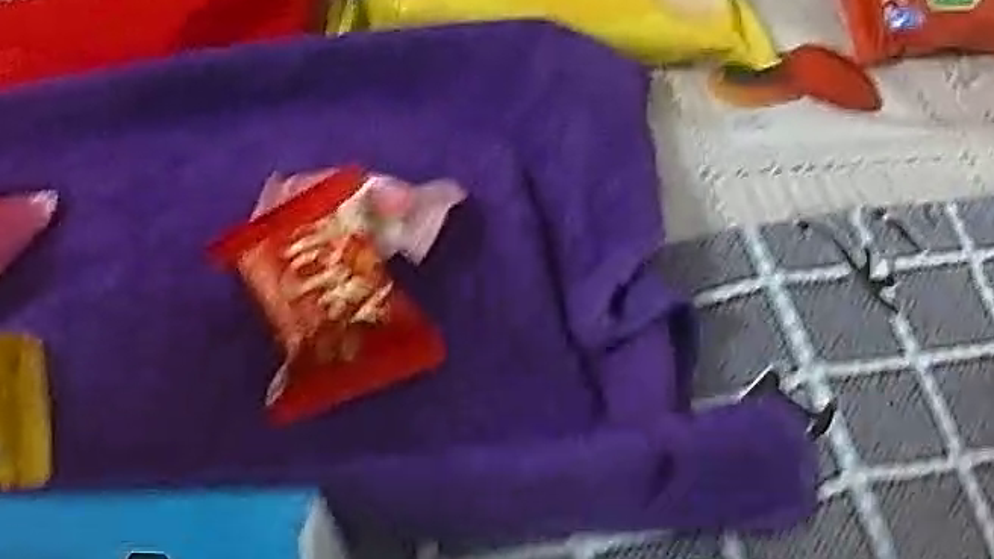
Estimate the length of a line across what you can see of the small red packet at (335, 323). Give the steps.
Actual size ≈ 6.9 cm
Edge pixels: (288, 198), (362, 395)
Apparent size = √((362 - 288)² + (395 - 198)²) = 210 px
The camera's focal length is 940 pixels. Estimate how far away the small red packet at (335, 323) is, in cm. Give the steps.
Depth = focal length · actual size / apparent size = 940 · 6.9 / 210 = 30.9 cm
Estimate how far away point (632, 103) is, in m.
0.329
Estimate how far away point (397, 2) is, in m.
0.373
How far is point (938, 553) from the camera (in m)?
0.236
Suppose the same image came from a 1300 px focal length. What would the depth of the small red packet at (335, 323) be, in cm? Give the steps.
Depth = focal length · actual size / apparent size = 1300 · 6.9 / 210 = 42.7 cm
